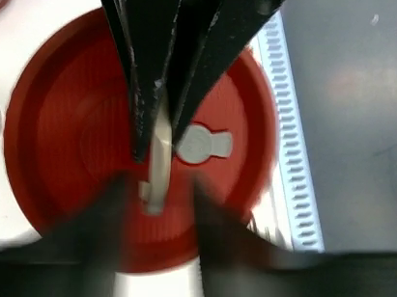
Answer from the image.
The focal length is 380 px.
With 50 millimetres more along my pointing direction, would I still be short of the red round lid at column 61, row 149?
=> no
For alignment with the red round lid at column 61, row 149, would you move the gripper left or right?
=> The answer is left.
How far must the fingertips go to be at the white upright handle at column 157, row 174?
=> 0.008 metres in a straight line.
